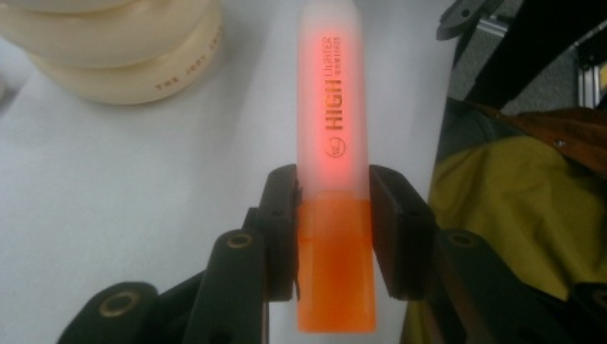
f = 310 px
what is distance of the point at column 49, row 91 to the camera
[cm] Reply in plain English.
That's 17.2 centimeters.

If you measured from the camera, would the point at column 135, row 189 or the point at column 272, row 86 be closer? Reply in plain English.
The point at column 135, row 189 sits closer.

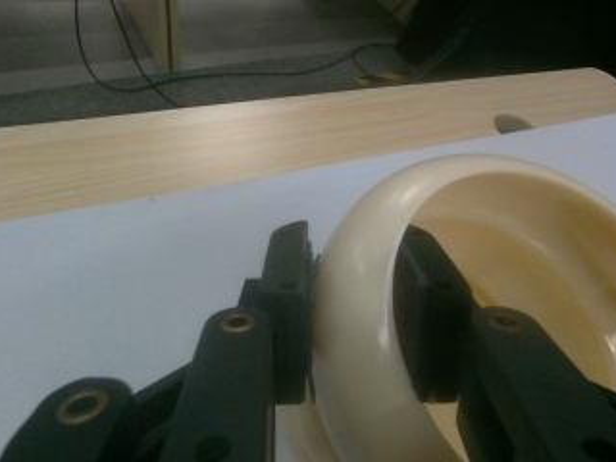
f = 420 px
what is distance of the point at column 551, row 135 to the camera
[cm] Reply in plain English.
That's 37.9 centimeters.

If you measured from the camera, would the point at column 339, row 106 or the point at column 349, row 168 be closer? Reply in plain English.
The point at column 349, row 168 sits closer.

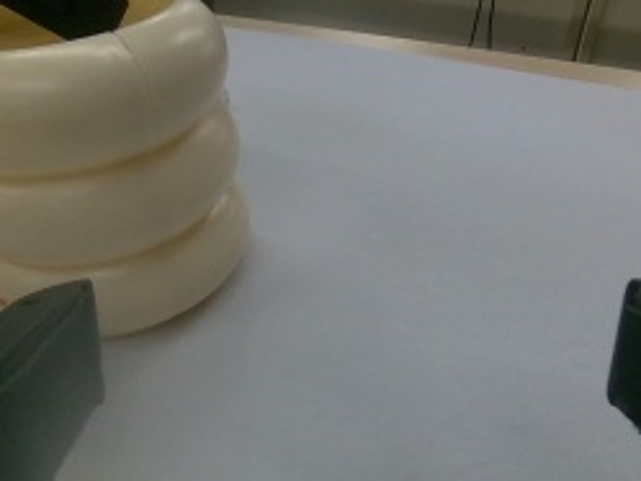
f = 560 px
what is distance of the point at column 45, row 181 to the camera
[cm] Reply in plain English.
That's 15.4 centimeters.

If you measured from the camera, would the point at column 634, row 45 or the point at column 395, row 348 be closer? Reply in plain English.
The point at column 395, row 348 sits closer.

